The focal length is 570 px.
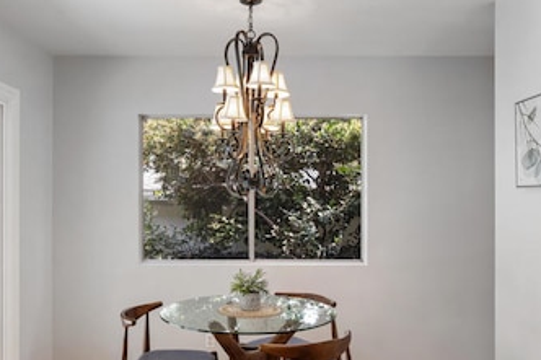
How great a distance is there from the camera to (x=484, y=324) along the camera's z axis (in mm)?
4428

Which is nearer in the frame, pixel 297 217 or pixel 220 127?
pixel 220 127

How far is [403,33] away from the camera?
394cm

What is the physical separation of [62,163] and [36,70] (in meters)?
0.72

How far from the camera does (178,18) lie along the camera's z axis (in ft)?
11.7

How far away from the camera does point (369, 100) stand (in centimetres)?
452

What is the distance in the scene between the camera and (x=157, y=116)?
4.49 metres

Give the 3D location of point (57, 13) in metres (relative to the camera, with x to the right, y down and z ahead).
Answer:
(-1.29, -1.00, 3.46)

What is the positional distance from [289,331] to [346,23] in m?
2.05

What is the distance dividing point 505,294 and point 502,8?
1.55 m

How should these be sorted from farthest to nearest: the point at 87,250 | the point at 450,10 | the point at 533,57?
1. the point at 87,250
2. the point at 450,10
3. the point at 533,57

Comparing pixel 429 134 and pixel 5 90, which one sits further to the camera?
pixel 429 134

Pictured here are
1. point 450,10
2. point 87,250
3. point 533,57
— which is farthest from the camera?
point 87,250

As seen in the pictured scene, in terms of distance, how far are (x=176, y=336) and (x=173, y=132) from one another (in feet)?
5.25

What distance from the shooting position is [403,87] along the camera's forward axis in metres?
4.53

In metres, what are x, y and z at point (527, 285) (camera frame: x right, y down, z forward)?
(1.27, 0.53, 2.87)

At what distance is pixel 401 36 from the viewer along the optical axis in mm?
4014

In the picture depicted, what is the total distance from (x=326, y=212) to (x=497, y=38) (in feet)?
5.92

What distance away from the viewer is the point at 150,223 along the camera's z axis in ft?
14.7

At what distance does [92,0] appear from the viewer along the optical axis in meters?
3.26

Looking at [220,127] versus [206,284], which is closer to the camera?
[220,127]

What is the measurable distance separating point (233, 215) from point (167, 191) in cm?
57

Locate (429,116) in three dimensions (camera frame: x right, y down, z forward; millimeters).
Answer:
(1214, -478, 4515)
